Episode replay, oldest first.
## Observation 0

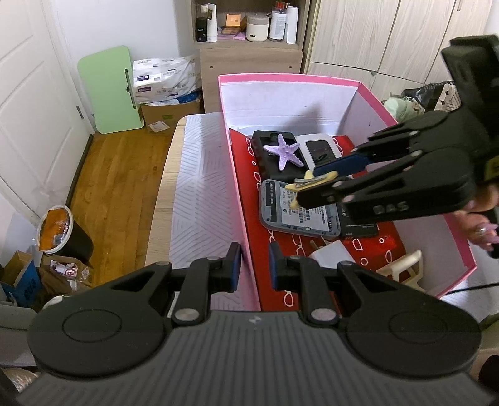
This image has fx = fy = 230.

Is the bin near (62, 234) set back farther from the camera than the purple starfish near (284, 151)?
Yes.

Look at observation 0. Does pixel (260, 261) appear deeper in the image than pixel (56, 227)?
No.

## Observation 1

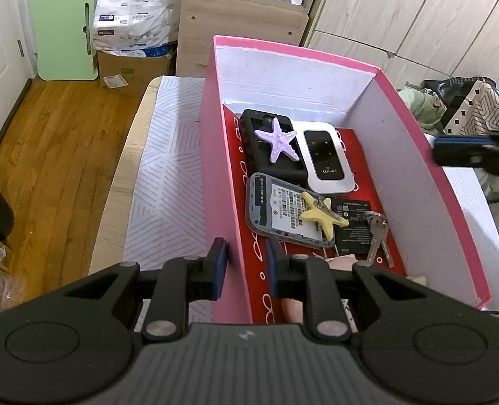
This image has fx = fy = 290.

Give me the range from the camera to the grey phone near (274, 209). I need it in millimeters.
~257 mm.

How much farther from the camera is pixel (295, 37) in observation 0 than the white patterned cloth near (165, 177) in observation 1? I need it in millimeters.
578 mm.

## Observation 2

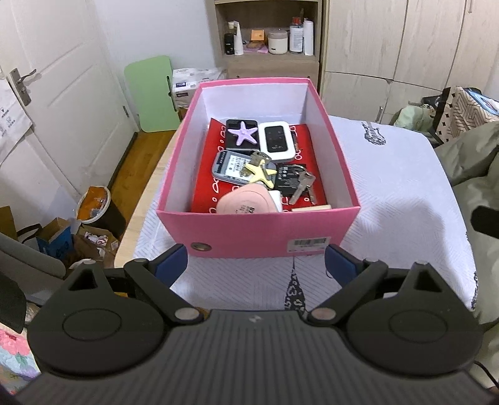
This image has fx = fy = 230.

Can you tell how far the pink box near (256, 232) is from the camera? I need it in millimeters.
~234 mm.

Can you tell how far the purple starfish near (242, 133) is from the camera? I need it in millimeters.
~395 mm.

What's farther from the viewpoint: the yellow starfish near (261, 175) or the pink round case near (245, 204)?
The yellow starfish.

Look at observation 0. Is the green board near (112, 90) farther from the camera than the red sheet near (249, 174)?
Yes.

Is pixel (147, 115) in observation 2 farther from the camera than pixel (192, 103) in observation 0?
Yes.

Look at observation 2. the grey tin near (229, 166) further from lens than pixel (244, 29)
No.

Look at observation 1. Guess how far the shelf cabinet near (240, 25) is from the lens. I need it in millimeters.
~868 mm.

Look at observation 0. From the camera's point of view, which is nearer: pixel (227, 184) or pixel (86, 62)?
Pixel (227, 184).

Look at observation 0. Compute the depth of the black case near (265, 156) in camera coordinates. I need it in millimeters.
~284 mm.

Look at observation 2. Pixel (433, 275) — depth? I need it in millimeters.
~70 mm.

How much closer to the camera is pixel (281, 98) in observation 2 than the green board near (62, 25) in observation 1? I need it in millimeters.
525 mm.

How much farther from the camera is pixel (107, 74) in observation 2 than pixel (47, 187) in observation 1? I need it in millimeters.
236 mm.

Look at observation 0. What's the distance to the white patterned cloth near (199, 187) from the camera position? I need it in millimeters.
~284 mm.

